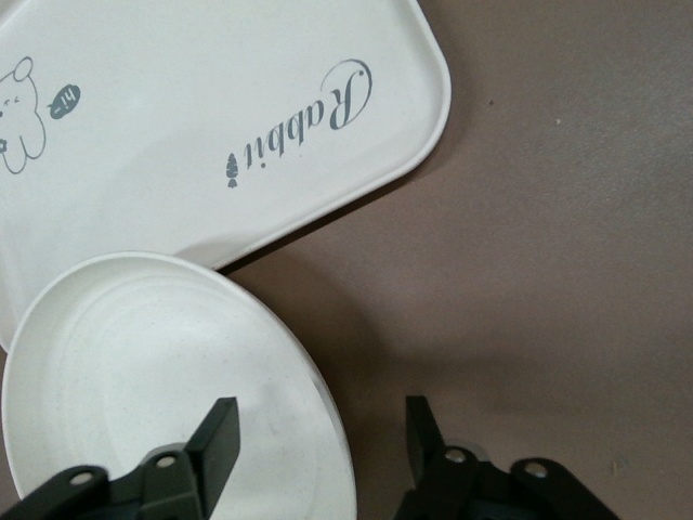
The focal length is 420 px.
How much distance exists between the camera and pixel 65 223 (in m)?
0.237

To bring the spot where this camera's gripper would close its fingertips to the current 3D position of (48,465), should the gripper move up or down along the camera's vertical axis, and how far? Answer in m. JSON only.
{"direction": "down", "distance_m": 0.048}

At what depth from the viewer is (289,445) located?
0.599 ft

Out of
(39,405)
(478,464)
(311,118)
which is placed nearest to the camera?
(478,464)

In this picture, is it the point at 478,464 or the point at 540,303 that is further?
the point at 540,303

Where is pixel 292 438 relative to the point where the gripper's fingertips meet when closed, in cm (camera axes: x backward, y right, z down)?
(-1.8, -1.4, 1.7)

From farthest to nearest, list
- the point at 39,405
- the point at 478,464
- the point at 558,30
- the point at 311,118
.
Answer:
the point at 39,405, the point at 311,118, the point at 558,30, the point at 478,464

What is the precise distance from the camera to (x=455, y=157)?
0.545 feet

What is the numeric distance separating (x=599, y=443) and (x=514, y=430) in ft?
0.093

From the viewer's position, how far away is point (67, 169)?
23.5cm

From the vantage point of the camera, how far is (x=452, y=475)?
10.3 centimetres

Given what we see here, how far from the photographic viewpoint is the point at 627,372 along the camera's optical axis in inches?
5.74

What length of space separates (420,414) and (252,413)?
0.282 feet

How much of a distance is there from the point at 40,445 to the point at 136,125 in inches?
6.93

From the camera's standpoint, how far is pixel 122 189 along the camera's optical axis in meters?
0.221

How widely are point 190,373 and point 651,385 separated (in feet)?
0.621

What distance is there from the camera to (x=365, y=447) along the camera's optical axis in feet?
0.587

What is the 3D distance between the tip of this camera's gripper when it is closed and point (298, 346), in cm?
2.8

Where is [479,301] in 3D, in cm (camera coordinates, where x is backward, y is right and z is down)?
(-16.3, 5.1, 1.6)

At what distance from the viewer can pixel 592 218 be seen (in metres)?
0.150

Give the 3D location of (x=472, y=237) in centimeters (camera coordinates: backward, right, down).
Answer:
(-16.4, 4.8, -0.9)

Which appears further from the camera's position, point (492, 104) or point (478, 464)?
point (492, 104)

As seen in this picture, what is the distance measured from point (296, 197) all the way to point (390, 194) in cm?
4.1

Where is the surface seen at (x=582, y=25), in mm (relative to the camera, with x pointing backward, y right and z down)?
(-151, 85, -86)

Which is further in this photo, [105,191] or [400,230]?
[105,191]

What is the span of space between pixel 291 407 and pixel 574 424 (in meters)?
0.111

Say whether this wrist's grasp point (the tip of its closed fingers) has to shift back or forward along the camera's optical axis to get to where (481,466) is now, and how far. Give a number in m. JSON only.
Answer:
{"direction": "back", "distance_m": 0.055}
